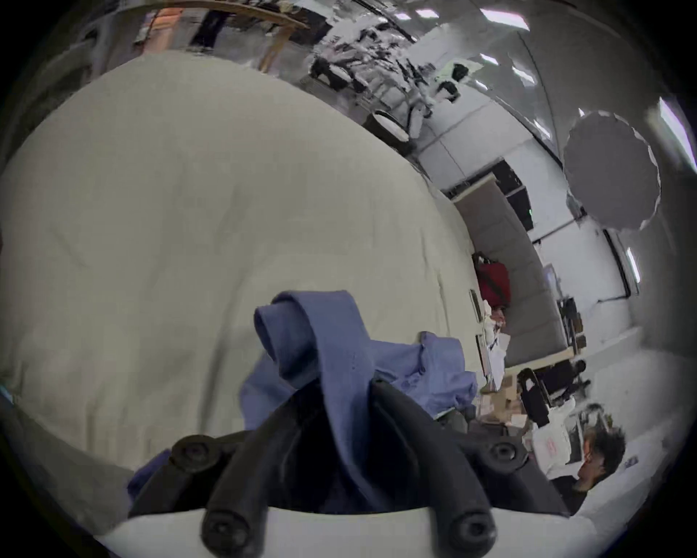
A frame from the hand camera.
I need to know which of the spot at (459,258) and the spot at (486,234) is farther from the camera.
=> The spot at (486,234)
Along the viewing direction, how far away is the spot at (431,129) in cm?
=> 277.9 centimeters
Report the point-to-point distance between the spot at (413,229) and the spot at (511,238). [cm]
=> 76.2 centimeters
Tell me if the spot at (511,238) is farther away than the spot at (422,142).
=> No
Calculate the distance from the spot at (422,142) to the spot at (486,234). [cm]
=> 285.1 centimeters
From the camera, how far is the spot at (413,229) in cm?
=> 62.6 centimeters
